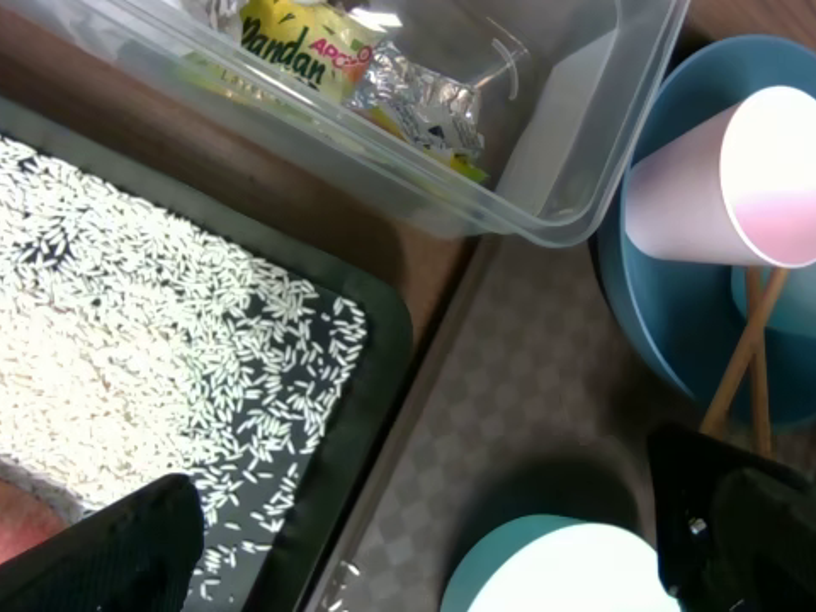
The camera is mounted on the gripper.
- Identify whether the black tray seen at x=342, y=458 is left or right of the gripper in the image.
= left
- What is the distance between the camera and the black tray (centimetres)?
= 24.8
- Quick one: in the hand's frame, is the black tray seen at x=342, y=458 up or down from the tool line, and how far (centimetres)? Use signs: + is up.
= -9.8
